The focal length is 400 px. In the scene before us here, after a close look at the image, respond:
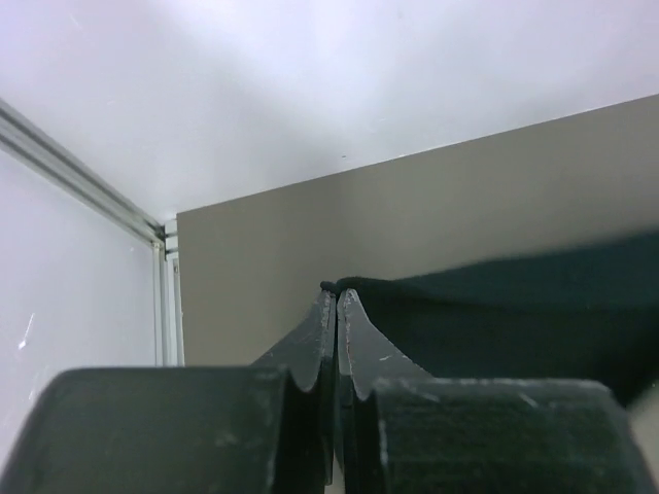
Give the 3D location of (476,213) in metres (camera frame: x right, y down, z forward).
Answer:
(0.209, -0.050, 0.593)

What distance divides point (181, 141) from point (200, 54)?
139mm

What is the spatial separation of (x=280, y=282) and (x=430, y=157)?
306mm

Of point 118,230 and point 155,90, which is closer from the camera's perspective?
point 155,90

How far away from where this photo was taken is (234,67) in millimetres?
430

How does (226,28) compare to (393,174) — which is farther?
(393,174)

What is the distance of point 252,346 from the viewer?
0.57m

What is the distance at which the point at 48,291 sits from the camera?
1.461 ft

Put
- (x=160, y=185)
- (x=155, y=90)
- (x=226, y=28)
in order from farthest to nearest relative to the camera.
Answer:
(x=160, y=185) > (x=155, y=90) > (x=226, y=28)

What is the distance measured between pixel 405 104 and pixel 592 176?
304 mm

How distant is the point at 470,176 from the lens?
0.62 m

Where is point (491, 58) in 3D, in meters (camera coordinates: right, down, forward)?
(0.194, -0.234, 0.492)

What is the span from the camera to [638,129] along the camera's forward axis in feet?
1.99

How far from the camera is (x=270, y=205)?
2.128ft

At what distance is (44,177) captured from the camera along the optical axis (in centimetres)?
47.2

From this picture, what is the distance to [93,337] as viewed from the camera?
1.637 feet

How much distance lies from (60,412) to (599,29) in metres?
0.64
